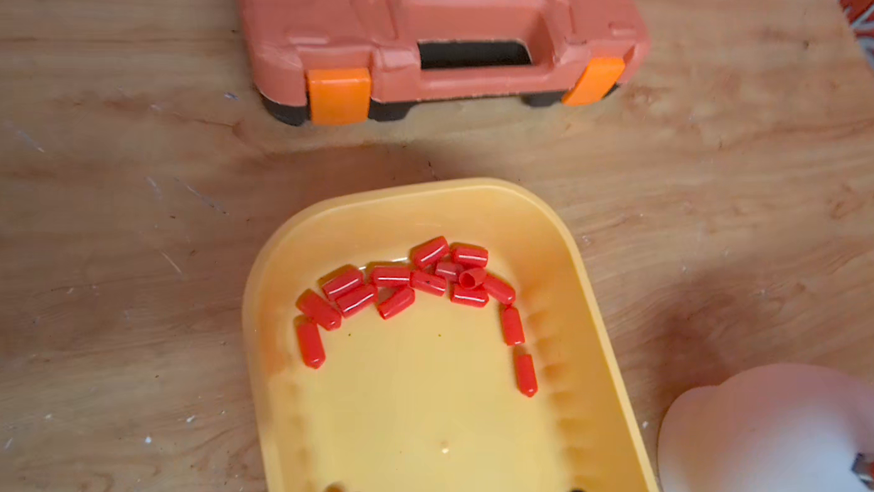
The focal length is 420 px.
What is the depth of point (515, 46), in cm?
29.8
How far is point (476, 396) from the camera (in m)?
0.26
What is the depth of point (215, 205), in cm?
24.1
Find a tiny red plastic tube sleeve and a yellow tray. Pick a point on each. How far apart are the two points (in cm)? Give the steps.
Tiny red plastic tube sleeve: at (311, 303), depth: about 23.3 cm
Yellow tray: at (411, 421), depth: about 24.0 cm
Difference in the image plane: about 8.3 cm
Depth difference = 24.0 - 23.3 = 0.7 cm
Straight-line distance = sqrt(difference in the image plane^2 + depth difference^2) = sqrt(8.3^2 + 0.7^2) = 8.3 cm
